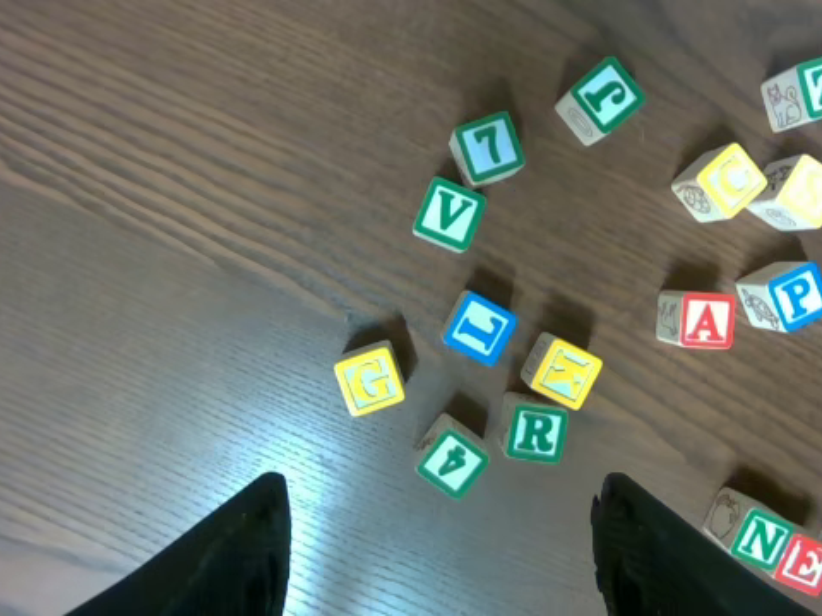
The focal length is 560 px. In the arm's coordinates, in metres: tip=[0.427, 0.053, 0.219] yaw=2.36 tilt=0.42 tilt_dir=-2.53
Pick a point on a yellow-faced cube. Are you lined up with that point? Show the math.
Yellow-faced cube: pixel (367, 368)
Where the gripper would land: (404, 348)
Gap right in the picture ≈ -0.020 m
Gap up in the picture ≈ -0.007 m
Picture right, in the arm's axes = (cos(yaw), sin(yaw)) = (cos(2.36), sin(2.36)) = (-0.710, 0.704)
Picture up, in the arm's axes = (-sin(yaw), cos(yaw)) = (-0.704, -0.710)
Move = gap right × picture right + gap up × picture up = -0.020 × (-0.710, 0.704) + (-0.007) × (-0.704, -0.710) = (0.019, -0.009) m
New position = tip + move = (0.427, 0.053) + (0.019, -0.009) = (0.446, 0.044) m
Distance to move = √(0.019² + (-0.009)²) = 0.021 m
Lined up (within 0.02 m)? 0.021 ≥ 0.02, so no
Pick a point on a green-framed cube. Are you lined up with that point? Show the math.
Green-framed cube: pixel (485, 144)
Where the gripper would land: (404, 348)
Gap right in the picture ≈ 0.040 m
Gap up in the picture ≈ 0.109 m
Picture right, in the arm's axes = (cos(yaw), sin(yaw)) = (cos(2.36), sin(2.36)) = (-0.710, 0.704)
Picture up, in the arm's axes = (-sin(yaw), cos(yaw)) = (-0.704, -0.710)
Move = gap right × picture right + gap up × picture up = 0.040 × (-0.710, 0.704) + 0.109 × (-0.704, -0.710) = (-0.105, -0.049) m
New position = tip + move = (0.427, 0.053) + (-0.105, -0.049) = (0.322, 0.004) m
Distance to move = √((-0.105)² + (-0.049)²) = 0.116 m
Lined up (within 0.02 m)? 0.116 ≥ 0.02, so no
